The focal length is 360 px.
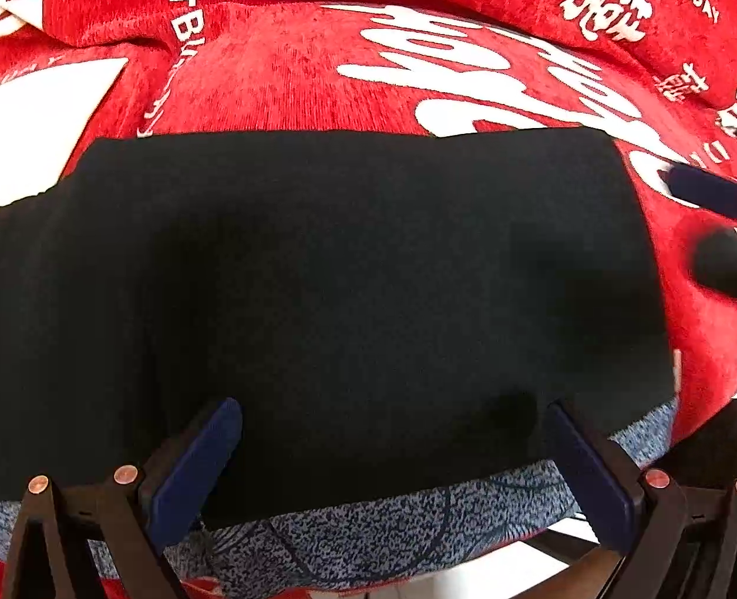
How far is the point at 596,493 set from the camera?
0.06 meters

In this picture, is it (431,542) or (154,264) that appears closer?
(431,542)

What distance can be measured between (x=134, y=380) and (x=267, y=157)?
10.6 cm

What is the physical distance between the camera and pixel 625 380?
132 millimetres

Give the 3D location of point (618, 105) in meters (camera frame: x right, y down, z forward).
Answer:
(0.281, -0.221, 0.296)

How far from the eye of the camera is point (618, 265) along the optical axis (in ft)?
0.48

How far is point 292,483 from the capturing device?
0.330ft

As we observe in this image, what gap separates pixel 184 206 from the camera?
13.5cm

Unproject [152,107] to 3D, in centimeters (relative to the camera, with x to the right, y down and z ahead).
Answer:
(-17.6, -15.2, 22.3)

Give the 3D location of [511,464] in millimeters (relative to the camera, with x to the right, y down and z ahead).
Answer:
(48, 57, 108)

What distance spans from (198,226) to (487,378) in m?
0.12

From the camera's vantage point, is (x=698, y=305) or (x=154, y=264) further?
(x=698, y=305)

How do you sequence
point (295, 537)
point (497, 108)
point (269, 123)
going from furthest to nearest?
point (497, 108) → point (269, 123) → point (295, 537)

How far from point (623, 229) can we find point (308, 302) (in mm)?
158

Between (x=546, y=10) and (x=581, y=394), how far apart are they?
1.572ft

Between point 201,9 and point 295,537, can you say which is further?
point 201,9

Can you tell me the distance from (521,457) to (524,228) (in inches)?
3.72

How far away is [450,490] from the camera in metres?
0.11

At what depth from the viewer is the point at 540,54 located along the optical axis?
1.047 feet

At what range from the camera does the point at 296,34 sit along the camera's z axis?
0.25 m

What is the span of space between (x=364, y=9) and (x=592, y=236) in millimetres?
351

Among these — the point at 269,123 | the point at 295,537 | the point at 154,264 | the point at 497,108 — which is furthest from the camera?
the point at 497,108

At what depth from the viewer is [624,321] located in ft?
0.46
